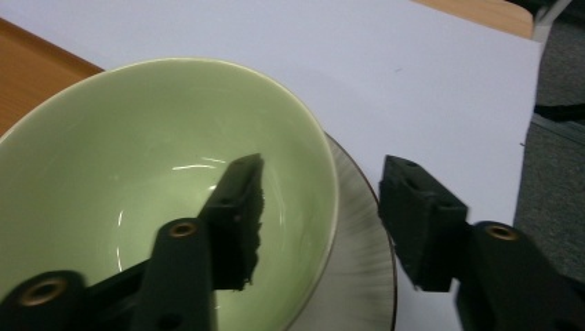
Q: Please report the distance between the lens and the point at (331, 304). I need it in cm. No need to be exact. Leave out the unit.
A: 14
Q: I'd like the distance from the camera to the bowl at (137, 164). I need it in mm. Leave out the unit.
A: 160
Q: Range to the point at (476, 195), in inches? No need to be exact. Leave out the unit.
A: 8
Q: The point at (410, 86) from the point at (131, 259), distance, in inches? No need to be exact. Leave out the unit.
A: 9
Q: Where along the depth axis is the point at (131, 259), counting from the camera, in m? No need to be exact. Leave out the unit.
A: 0.15
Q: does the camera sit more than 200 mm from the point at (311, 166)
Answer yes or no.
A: no
